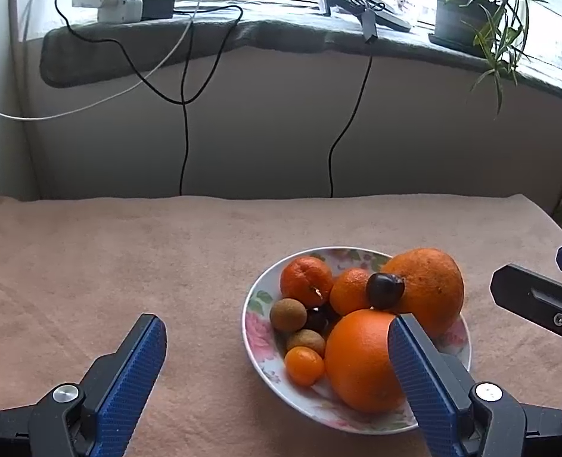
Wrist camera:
What's the range from the camera to the flowered bowl seen at <264, 297>?
A. 281 millimetres
B. 94 millimetres
C. 163 millimetres
D. 54 millimetres

A

From the camera, how far is the kumquat seen at <304, 366>?
A. 223 millimetres
B. 123 millimetres

A

the depth at the counter seen at <76, 279>?
A. 529 millimetres
B. 172 millimetres
C. 927 millimetres
D. 302 millimetres

D

how far away is pixel <357, 409> from the camera in this shot
A. 19 millimetres
B. 94 millimetres
C. 43 millimetres
D. 205 millimetres

D

Which sits further from the lens, pixel <494, 250> or pixel <144, 289>?
A. pixel <494, 250>
B. pixel <144, 289>

A

Give the 3D distance separating the flowered bowl seen at <264, 297> and the kumquat seen at <304, 366>.
A. 41 millimetres
B. 231 millimetres
C. 73 millimetres
D. 130 millimetres

C

